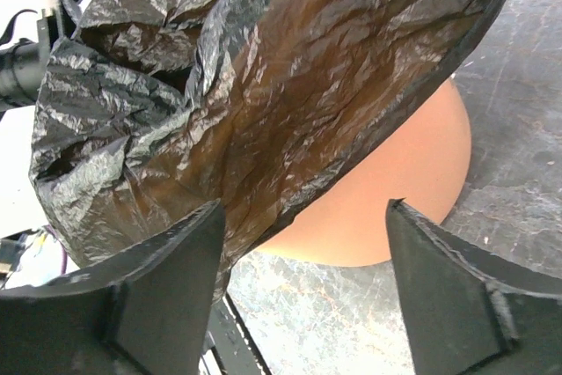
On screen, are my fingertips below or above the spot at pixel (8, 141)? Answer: below
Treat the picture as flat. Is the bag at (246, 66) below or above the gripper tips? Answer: above
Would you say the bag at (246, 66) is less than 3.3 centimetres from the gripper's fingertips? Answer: no
